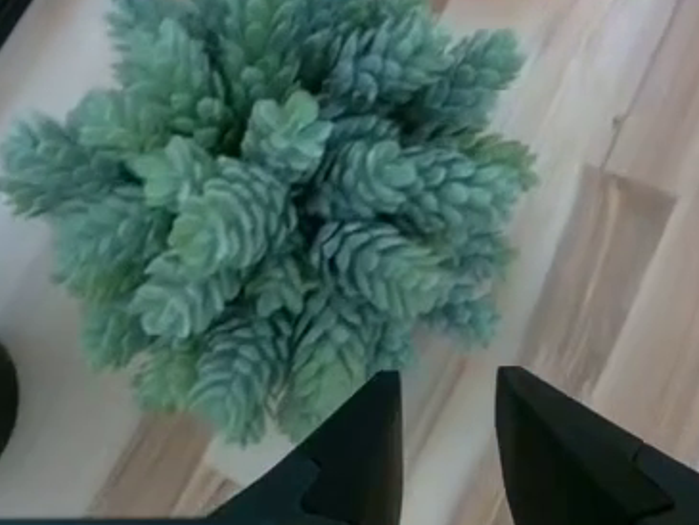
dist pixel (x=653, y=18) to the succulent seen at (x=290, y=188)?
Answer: 215 millimeters.
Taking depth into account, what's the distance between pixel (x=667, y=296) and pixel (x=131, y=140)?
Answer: 201 millimeters.
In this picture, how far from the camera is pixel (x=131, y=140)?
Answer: 153 millimeters.
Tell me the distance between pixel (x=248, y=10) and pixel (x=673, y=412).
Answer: 200 millimeters.
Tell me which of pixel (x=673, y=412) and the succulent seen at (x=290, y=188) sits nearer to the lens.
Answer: The succulent seen at (x=290, y=188).
